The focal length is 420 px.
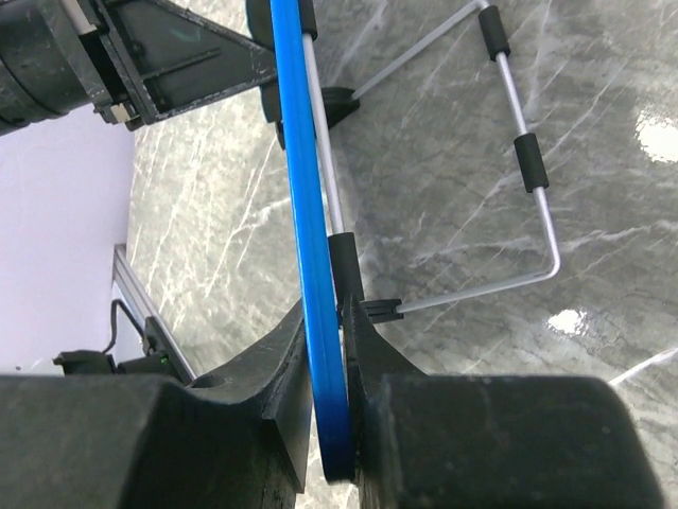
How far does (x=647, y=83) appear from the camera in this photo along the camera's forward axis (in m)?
0.169

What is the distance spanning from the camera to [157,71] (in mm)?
232

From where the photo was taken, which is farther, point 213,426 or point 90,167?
point 90,167

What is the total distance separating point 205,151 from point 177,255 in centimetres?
15.9

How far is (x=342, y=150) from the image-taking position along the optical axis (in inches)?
12.11

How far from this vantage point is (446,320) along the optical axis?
252mm

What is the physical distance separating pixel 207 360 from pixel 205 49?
38.3cm

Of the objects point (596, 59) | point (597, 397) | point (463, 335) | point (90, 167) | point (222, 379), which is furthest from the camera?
point (90, 167)

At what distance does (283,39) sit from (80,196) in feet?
2.349

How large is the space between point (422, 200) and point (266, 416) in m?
0.211

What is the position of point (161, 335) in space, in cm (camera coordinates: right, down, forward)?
(-26.0, 11.9, 61.4)

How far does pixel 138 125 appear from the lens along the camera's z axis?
242mm

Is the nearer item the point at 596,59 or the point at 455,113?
the point at 596,59

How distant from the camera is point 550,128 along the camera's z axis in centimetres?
19.9

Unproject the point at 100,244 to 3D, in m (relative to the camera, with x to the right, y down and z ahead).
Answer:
(-0.427, -0.018, 0.748)

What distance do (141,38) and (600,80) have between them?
9.19 inches

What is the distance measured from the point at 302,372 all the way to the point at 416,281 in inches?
6.78

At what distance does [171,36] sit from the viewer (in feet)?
0.758

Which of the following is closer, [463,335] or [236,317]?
[463,335]

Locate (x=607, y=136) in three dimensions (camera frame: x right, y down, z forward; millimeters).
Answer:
(119, -53, 181)

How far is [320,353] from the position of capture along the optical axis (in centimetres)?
9.2

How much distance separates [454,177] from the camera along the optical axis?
24.0cm

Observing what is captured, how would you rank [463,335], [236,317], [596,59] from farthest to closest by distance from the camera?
[236,317] → [463,335] → [596,59]
